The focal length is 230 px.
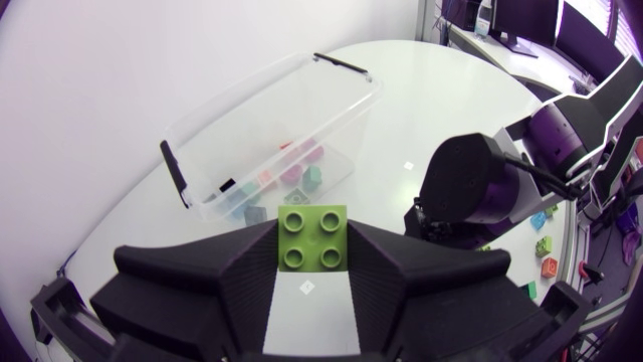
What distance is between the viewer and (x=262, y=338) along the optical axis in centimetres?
6.7

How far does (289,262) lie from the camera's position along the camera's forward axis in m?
0.096

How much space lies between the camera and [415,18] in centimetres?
113.8

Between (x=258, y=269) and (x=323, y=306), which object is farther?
(x=323, y=306)

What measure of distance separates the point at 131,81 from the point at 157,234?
0.329 meters

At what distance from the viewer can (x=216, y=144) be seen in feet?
1.150

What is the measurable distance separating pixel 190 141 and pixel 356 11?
0.816m

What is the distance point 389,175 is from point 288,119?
0.712 feet

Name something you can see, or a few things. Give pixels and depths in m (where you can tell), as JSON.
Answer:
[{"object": "light green duplo brick", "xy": [312, 238], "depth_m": 0.098}, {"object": "clear container", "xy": [273, 119]}]

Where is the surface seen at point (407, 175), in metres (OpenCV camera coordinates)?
(0.176, 0.021, 0.395)

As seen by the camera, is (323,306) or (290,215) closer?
(290,215)

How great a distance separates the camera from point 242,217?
9.94 inches

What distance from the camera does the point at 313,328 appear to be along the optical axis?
25.5 cm

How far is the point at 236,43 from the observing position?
1.669ft

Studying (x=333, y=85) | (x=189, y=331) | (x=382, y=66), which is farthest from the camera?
(x=382, y=66)

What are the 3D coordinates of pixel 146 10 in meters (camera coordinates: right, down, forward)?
(-0.341, -0.315, 0.292)

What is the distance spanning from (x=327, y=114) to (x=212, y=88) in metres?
0.320

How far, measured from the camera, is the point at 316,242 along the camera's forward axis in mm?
98
